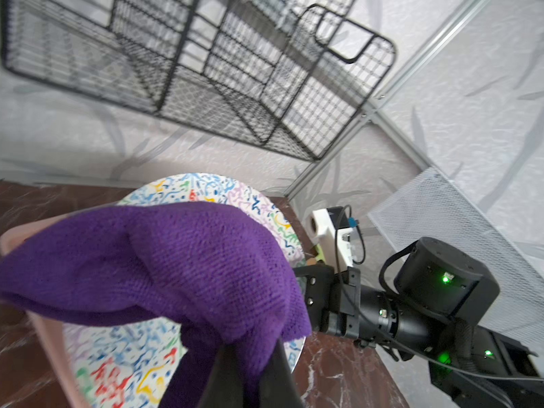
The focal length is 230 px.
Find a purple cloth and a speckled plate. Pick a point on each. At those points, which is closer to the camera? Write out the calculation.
Purple cloth: pixel (194, 242), depth ≈ 7.1 cm
Speckled plate: pixel (126, 359), depth ≈ 20.2 cm
Depths: 7.1 < 20.2
Closer to the camera: purple cloth
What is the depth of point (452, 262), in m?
0.216
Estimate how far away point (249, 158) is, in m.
0.646
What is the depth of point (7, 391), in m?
0.234
